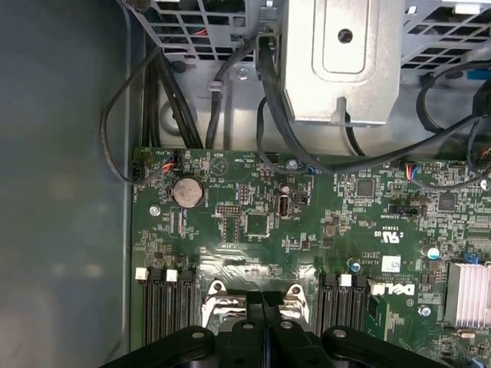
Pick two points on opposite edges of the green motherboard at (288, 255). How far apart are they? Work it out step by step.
True size ≈ 24.8 cm
Edge pixels: (133, 247), (485, 266)
Size in the image = √((485 − 133)² + (266 − 247)²) = 353 px
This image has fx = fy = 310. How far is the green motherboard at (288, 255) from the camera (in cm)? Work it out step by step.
Depth = focal length × true size / size in the image = 310 × 24.8 / 353 = 21.8 cm
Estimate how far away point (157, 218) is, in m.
0.217
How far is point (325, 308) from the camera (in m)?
0.215
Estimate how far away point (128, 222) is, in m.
0.215
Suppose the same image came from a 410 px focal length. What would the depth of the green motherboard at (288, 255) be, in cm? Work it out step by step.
Depth = focal length × true size / size in the image = 410 × 24.8 / 353 = 28.8 cm
